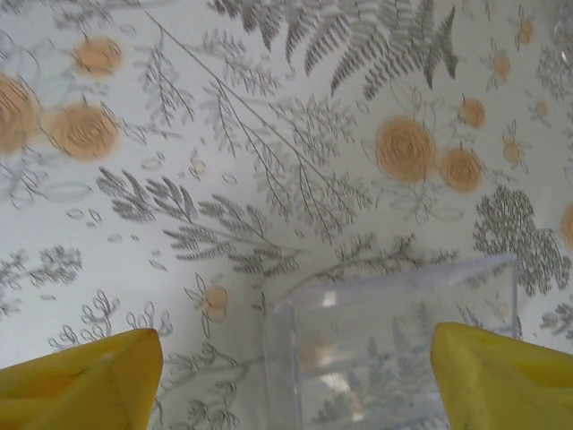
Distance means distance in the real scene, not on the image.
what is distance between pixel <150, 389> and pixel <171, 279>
9.0 centimetres
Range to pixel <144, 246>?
17.2 centimetres
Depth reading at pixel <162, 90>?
18.0 centimetres
